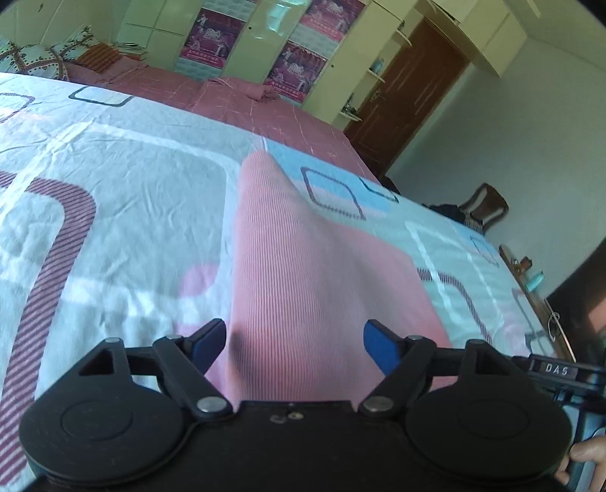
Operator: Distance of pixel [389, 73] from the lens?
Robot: Approximately 2.424 metres.
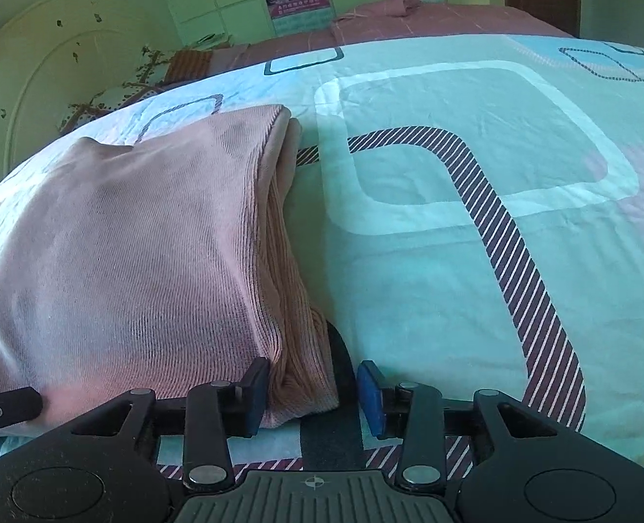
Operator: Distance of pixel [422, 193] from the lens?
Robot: Approximately 0.219 metres.
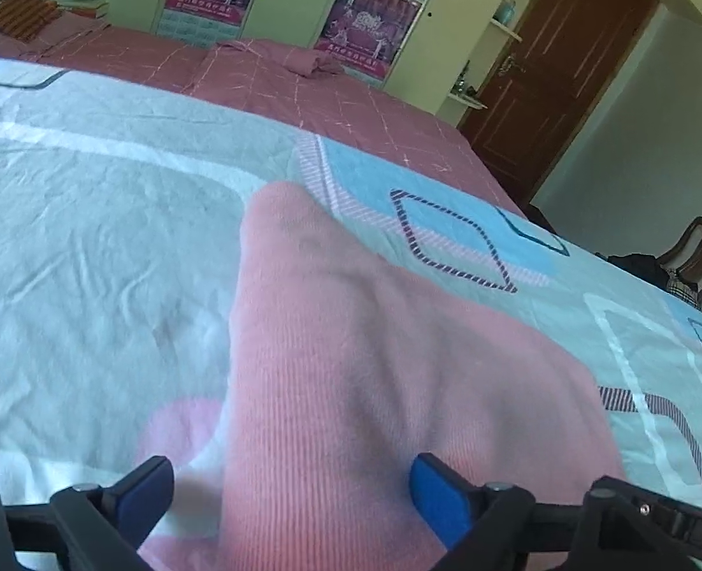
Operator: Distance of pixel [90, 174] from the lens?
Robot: Approximately 0.250 metres.
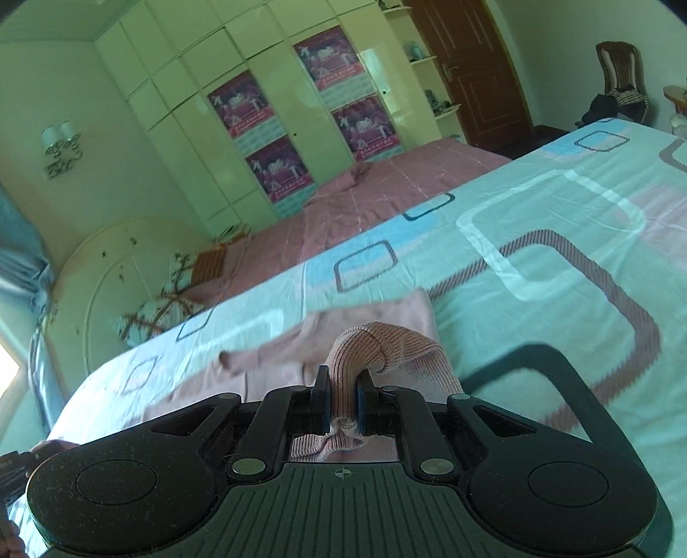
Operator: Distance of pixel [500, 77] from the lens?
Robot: Approximately 2.313 metres.
